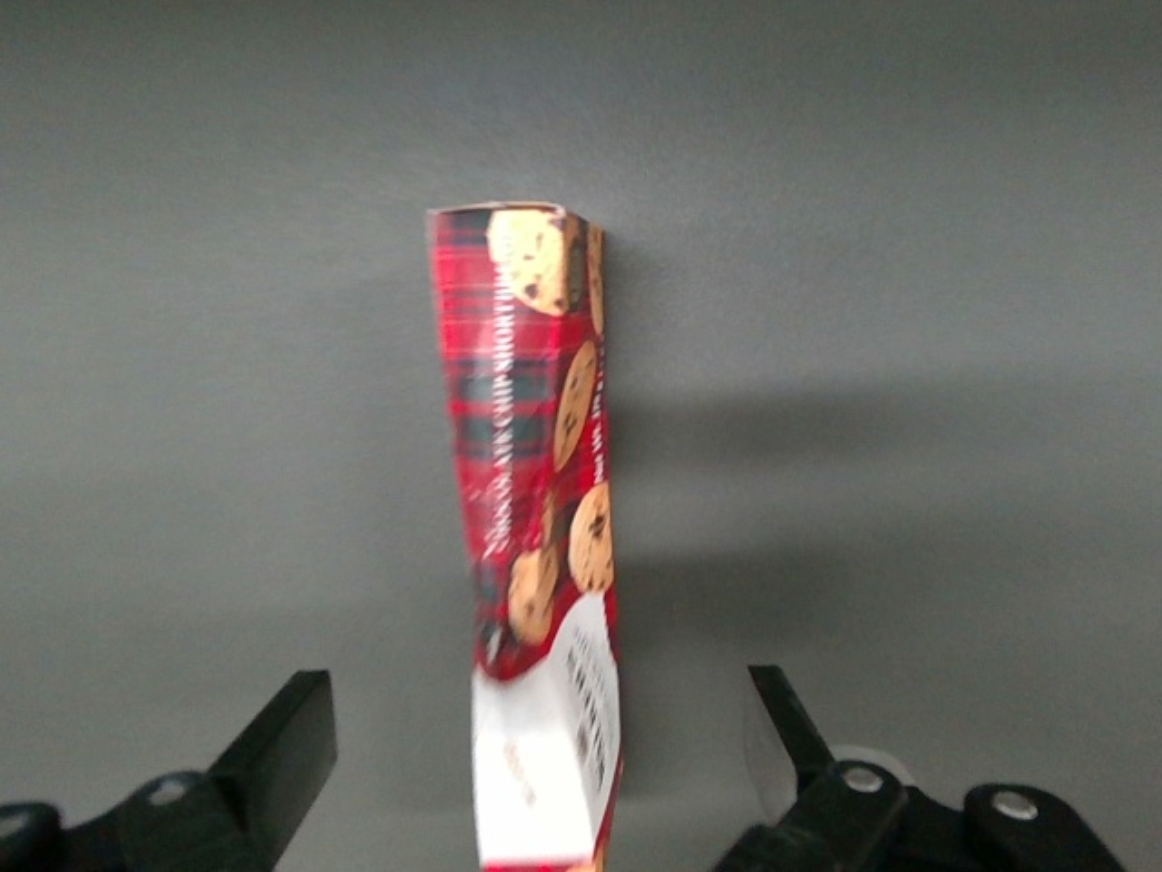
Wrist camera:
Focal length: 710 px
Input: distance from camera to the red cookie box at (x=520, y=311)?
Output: 202 mm
